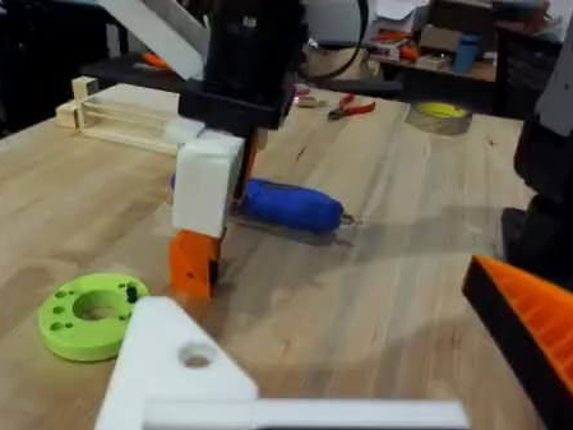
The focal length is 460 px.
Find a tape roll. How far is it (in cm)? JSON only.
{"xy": [434, 116], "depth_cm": 78.8}
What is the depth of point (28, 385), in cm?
33.4
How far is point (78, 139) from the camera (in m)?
0.708
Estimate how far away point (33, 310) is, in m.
0.399
